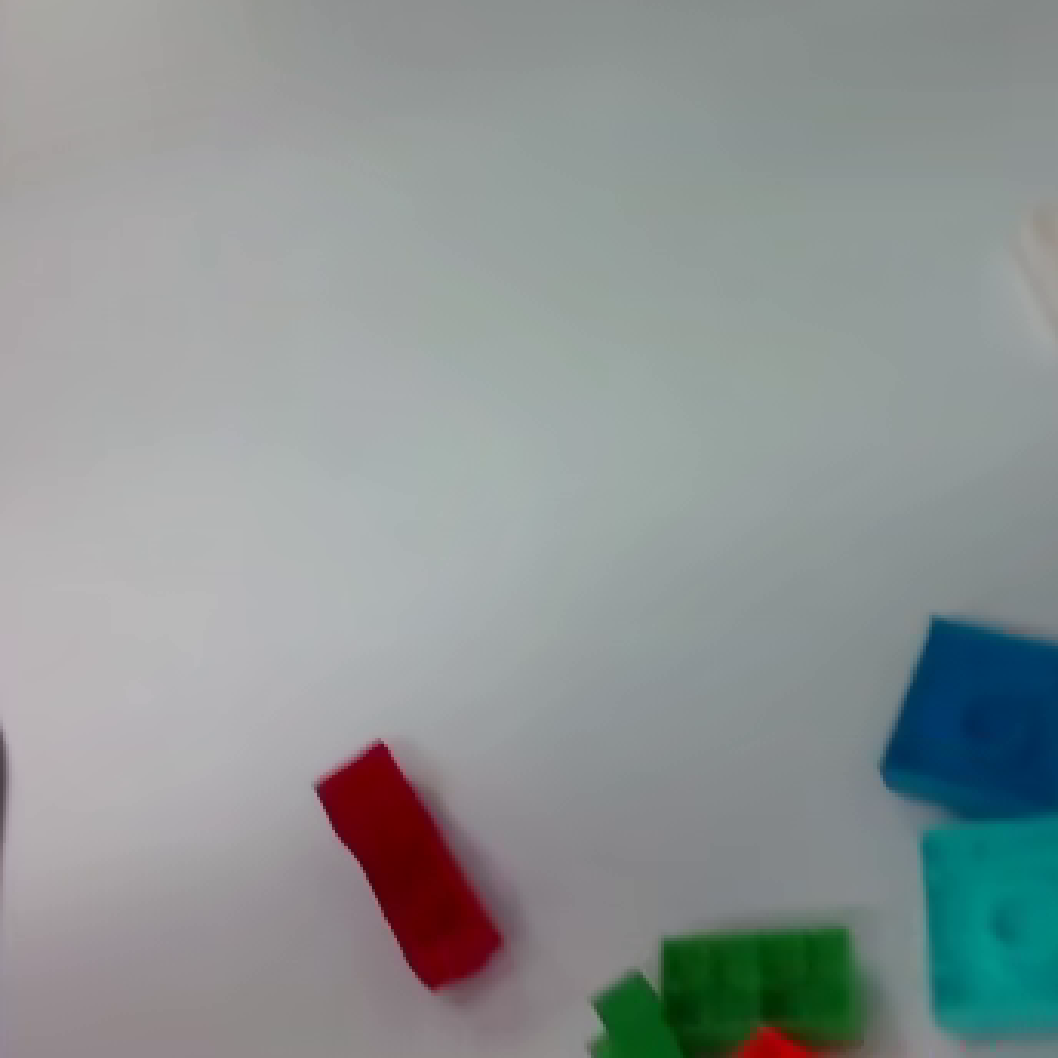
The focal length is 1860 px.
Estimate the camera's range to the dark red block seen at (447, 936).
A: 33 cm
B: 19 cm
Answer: A
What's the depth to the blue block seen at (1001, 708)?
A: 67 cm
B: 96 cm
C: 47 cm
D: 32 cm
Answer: D
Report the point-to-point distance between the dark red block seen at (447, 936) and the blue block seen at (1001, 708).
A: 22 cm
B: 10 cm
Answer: B
